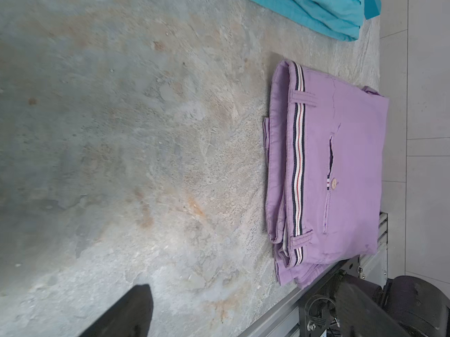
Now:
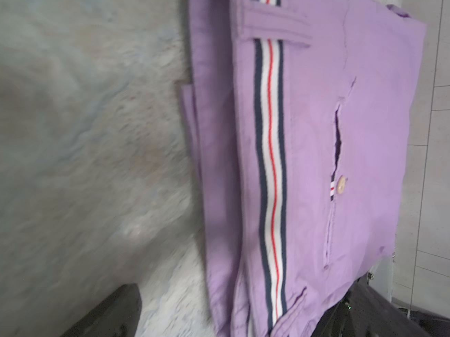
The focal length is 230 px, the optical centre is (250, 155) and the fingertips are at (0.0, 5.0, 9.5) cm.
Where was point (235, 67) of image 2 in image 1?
[288, 112]
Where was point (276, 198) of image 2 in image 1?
[299, 169]
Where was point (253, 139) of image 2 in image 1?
[292, 140]
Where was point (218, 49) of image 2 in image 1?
[281, 105]
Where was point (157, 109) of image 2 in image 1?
[255, 125]
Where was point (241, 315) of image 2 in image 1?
[281, 224]
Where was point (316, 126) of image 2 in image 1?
[318, 142]
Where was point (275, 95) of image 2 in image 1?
[301, 124]
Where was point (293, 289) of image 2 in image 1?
[305, 225]
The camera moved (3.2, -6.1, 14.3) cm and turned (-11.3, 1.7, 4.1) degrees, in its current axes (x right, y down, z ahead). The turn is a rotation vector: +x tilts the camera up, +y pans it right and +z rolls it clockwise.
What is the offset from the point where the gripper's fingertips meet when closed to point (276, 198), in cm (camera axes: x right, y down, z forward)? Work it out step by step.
In image 1: (299, 169)
Lens distortion: small
Corrected for the turn = (299, 169) rotated by (11.3, -1.7, -4.1) degrees = (292, 120)
Parallax in y = 120 - 198 = -78 px
Pixels from centre = 120 - 155 = -35 px
Depth = (focal length * move down - pixels from centre * move ahead) / parallax = (230 * (-6.1) - (-35) * 14.3) / (-78) = (-1403 - (-500.5)) / (-78) = -902.5 / (-78) = 11.6 cm
Right of the camera ≈ 1.3 cm
Down from the camera ≈ 2.0 cm
Offset = (right, down, depth) - fingertips = (1.3, 2.0, 11.6) - (0.0, 5.0, 9.5) = (1.3, -3.0, 2.1) cm
If I closed now, would that point be between the fingertips? no
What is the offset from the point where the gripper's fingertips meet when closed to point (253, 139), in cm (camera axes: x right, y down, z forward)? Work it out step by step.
In image 1: (292, 140)
Lens distortion: small
Corrected for the turn = (292, 140) rotated by (11.3, -1.7, -4.1) degrees = (283, 91)
Parallax in y = 91 - 139 = -48 px
Pixels from centre = 91 - 155 = -64 px
Depth = (focal length * move down - pixels from centre * move ahead) / parallax = (230 * (-6.1) - (-64) * 14.3) / (-48) = (-1403 - (-915.2)) / (-48) = -487.8 / (-48) = 10.2 cm
Right of the camera = (x - centre x) * depth / focal length = (253 - 250) * 10.2 / 230 = 0.1 cm
Down from the camera = (y - centre y) * depth / focal length = (139 - 155) * 10.2 / 230 = -0.7 cm
Offset = (right, down, depth) - fingertips = (0.1, -0.7, 10.2) - (0.0, 5.0, 9.5) = (0.1, -5.7, 0.7) cm
If I closed now, would that point be between the fingertips? no
